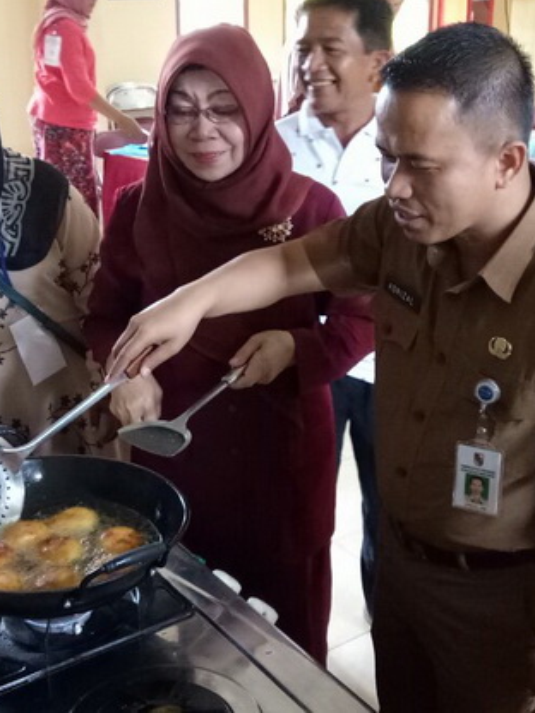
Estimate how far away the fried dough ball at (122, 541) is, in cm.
107.4
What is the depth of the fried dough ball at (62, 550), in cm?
105.1
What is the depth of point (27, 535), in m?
1.089
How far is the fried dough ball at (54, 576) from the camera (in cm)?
99.7
